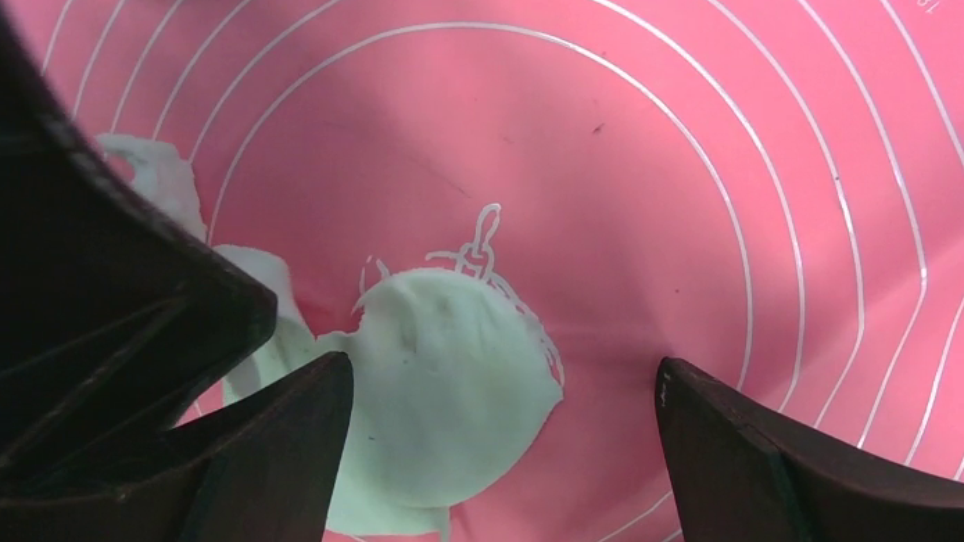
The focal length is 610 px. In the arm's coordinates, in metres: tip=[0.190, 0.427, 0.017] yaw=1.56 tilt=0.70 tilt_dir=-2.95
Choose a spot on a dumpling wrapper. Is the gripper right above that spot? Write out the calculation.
Dumpling wrapper: at (445, 409)
Spot straight below the gripper: (507, 364)
Offset right in the image ~ -0.016 m
Offset up in the image ~ -0.012 m
Image right, in the arm's axes = (cos(yaw), sin(yaw)) = (cos(1.56), sin(1.56)) = (0.011, 1.000)
Image up, in the arm's axes = (-sin(yaw), cos(yaw)) = (-1.000, 0.011)
Move = offset right * image right + offset up * image up = -0.016 * (0.011, 1.000) + (-0.012) * (-1.000, 0.011) = (0.012, -0.016) m
Goal = tip + move = (0.190, 0.427) + (0.012, -0.016) = (0.202, 0.411) m
Distance to move = sqrt(0.012**2 + (-0.016)**2) = 0.02000 m
Lined up (within 0.02 m)? 0.02000 >= 0.02, so no
